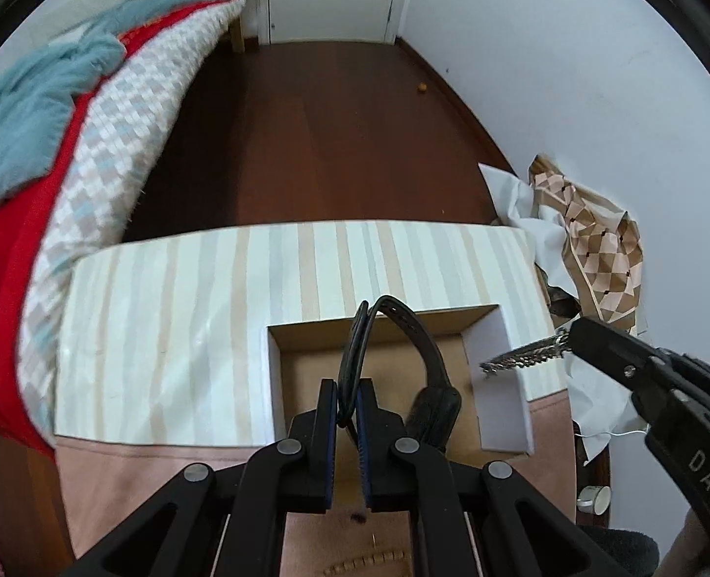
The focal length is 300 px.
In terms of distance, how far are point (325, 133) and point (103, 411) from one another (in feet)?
3.585

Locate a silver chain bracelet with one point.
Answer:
(523, 356)

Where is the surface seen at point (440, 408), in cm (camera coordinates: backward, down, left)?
(-11.0, 4.7, -3.4)

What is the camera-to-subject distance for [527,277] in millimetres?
313

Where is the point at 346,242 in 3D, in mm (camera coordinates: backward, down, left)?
(-297, -46, 8)

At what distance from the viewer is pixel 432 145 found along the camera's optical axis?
3.527ft

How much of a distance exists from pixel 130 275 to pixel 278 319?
0.173 metres

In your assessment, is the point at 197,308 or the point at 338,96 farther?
the point at 338,96

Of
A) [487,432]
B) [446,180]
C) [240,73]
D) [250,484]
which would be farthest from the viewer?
[240,73]

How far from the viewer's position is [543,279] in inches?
24.27

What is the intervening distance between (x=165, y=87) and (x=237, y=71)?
1.135 meters

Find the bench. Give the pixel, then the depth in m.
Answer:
(170, 319), 0.240 m

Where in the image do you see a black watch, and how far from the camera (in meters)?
(432,398), 0.113 meters

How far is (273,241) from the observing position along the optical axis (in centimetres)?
28.6

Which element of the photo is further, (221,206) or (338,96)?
(338,96)

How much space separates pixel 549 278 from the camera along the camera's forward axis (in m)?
0.622

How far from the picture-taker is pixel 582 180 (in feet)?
2.161

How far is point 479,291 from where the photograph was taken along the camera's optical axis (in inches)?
11.61

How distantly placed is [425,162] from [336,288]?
3.015 ft

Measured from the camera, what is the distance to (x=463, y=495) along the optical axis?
6.1 centimetres
